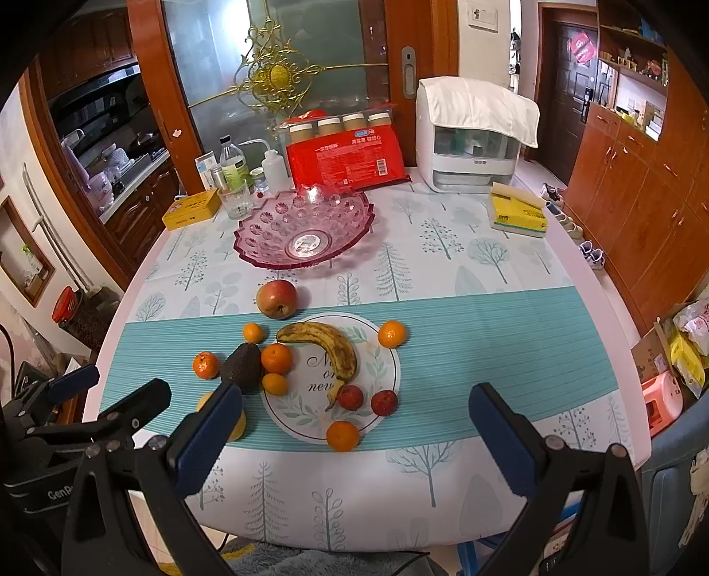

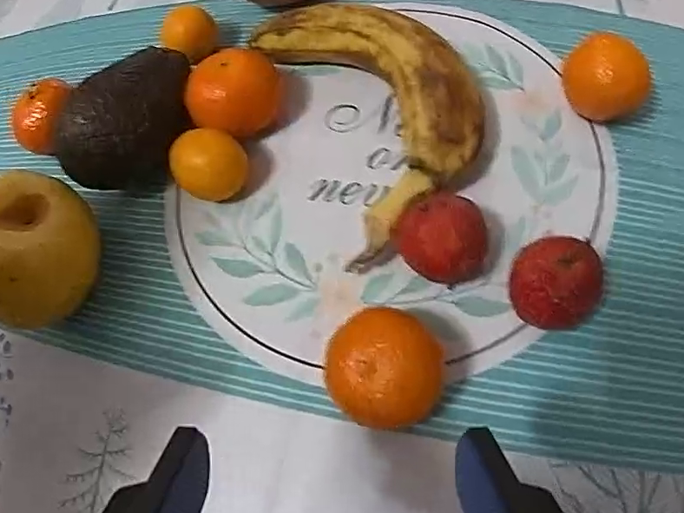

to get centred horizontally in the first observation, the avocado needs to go right.
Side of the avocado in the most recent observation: left.
